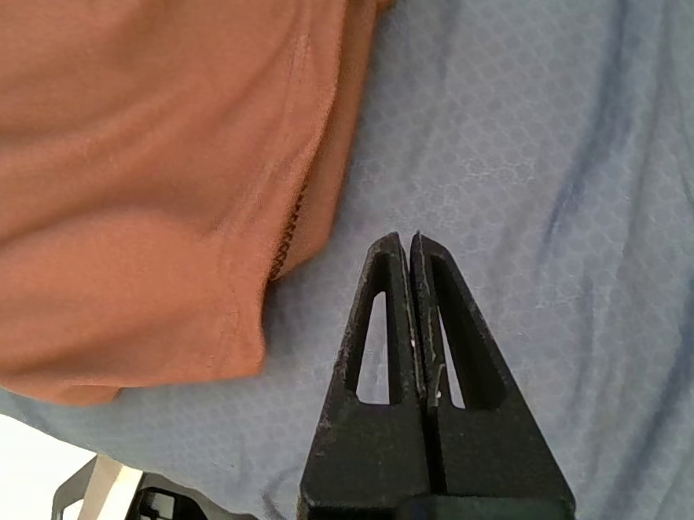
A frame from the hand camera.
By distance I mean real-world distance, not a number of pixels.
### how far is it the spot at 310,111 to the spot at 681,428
20.0 cm

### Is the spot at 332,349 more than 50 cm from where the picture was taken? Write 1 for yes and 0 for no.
0

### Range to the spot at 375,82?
22.4 cm

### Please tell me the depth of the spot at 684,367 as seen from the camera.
18.8 cm

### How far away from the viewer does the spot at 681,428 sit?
19.0 cm

